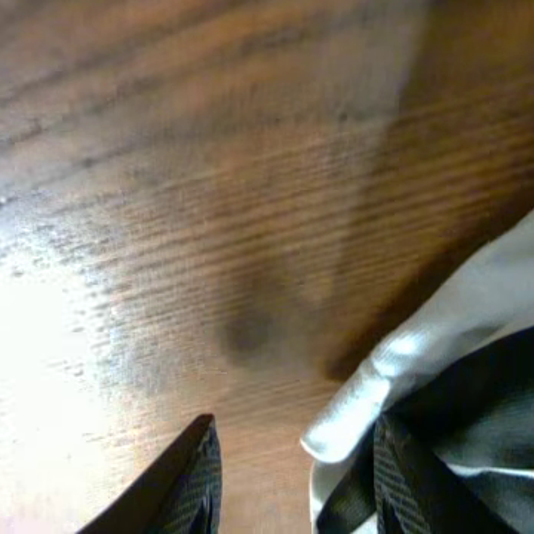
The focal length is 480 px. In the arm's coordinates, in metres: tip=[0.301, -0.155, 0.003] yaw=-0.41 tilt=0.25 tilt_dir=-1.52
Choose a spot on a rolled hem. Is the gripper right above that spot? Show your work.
Rolled hem: at (343, 419)
Spot straight below the gripper: (290, 380)
Gap right in the image ~ 0.010 m
Gap up in the image ~ 0.003 m
Image right, in the arm's axes = (cos(yaw), sin(yaw)) = (cos(-0.41), sin(-0.41)) = (0.917, -0.399)
Image up, in the arm's axes = (-sin(yaw), cos(yaw)) = (0.399, 0.917)
Move = gap right * image right + gap up * image up = 0.010 * (0.917, -0.399) + 0.003 * (0.399, 0.917) = (0.010, -0.001) m
New position = tip + move = (0.301, -0.155) + (0.010, -0.001) = (0.311, -0.156) m
Length of the move = sqrt(0.010**2 + (-0.001)**2) = 0.010 m
Lined up (within 0.02 m)? 0.010 < 0.02, so yes
